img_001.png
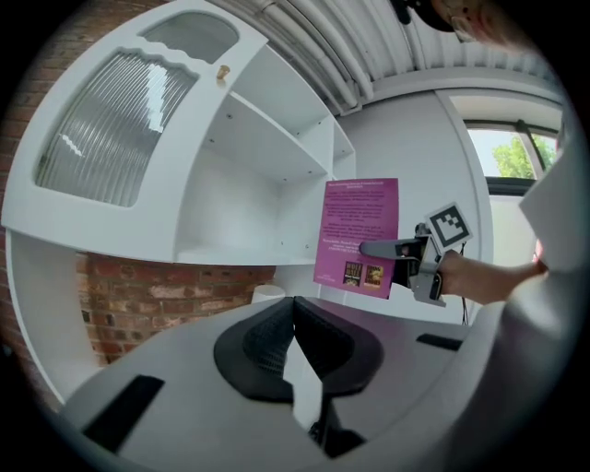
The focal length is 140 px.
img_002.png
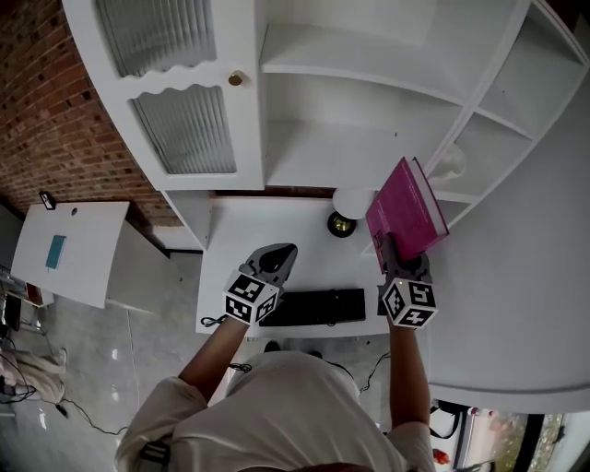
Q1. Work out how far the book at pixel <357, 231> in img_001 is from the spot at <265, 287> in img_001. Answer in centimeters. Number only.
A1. 39.0

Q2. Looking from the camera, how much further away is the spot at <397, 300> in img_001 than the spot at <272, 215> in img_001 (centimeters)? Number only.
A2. 9.9

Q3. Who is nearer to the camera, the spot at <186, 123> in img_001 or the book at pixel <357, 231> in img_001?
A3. spot at <186, 123> in img_001

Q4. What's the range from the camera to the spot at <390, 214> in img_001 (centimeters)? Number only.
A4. 24.3

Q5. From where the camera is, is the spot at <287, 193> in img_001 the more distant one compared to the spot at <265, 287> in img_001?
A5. yep

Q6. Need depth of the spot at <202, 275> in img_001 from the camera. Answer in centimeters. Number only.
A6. 43.7

